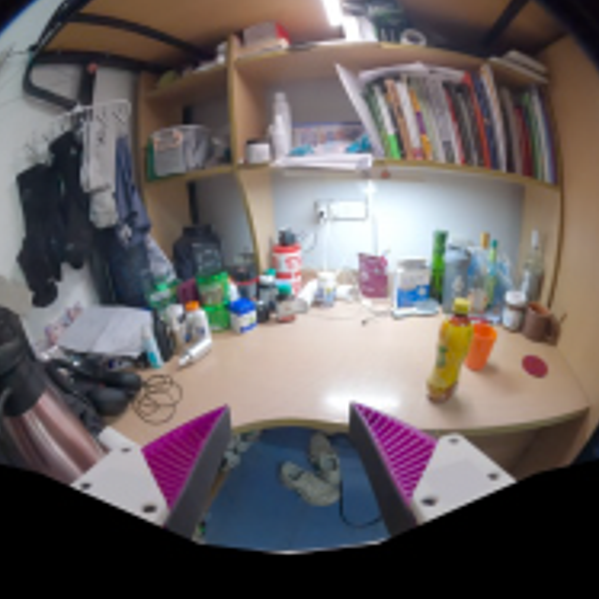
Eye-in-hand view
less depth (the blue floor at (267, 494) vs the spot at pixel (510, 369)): spot at pixel (510, 369)
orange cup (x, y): (482, 344)
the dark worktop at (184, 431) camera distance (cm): Dark worktop not found
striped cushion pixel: No striped cushion visible
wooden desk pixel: (315, 376)
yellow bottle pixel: (450, 353)
